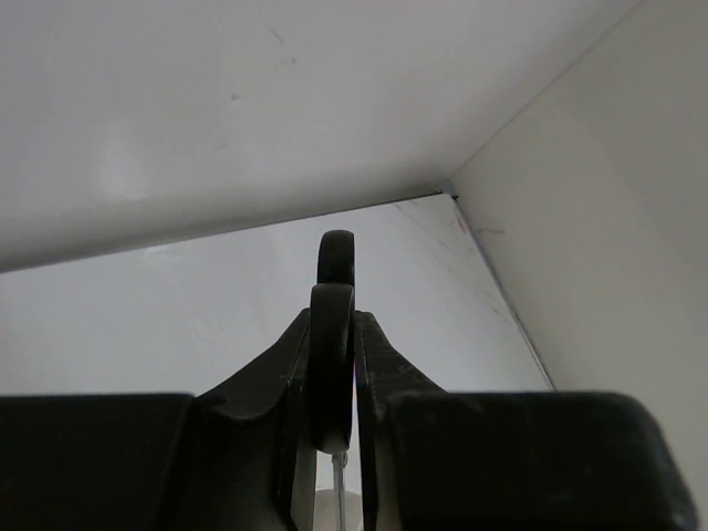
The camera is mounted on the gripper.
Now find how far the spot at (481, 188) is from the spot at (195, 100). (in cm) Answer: 51.5 cm.
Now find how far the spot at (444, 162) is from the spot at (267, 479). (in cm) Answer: 65.4 cm.
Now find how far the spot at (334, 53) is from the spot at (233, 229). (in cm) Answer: 23.0 cm.
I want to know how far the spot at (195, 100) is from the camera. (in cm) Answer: 29.8 cm.
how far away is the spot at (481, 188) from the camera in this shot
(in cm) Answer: 70.5 cm.
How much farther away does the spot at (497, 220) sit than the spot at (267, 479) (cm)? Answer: 63.7 cm.
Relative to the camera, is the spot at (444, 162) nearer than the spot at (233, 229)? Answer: Nope.
